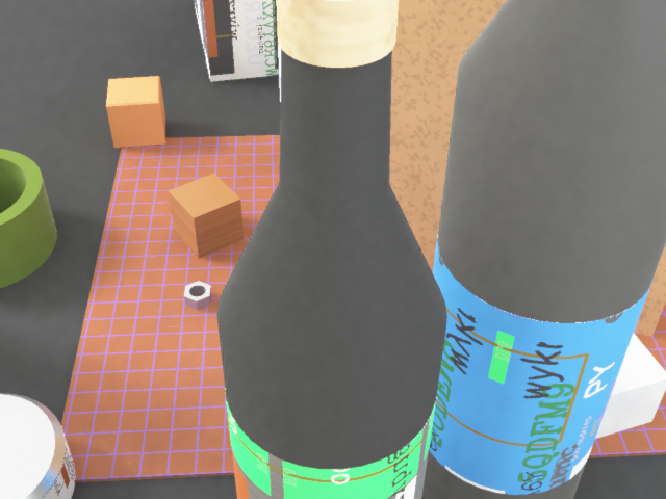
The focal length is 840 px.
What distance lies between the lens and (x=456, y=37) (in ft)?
1.469

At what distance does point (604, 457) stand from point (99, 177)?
410 millimetres

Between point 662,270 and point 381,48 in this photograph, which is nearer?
point 381,48

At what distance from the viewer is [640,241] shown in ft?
0.965

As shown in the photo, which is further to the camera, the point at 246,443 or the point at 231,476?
the point at 231,476

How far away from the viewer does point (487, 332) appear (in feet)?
1.085

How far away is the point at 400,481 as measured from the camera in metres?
0.295

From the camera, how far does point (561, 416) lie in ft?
1.160

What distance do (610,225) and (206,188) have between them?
34.0 centimetres

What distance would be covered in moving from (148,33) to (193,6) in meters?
0.070

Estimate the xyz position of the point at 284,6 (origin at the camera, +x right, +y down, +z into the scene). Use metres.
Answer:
(-0.011, -0.058, 0.200)

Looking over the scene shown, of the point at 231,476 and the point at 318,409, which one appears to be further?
the point at 231,476

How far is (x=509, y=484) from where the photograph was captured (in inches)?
15.20

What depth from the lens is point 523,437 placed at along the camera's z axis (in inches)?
14.24

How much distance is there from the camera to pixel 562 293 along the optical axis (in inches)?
12.00

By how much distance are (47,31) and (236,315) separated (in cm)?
65.2

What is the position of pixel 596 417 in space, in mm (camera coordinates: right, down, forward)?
(116, 74, 372)
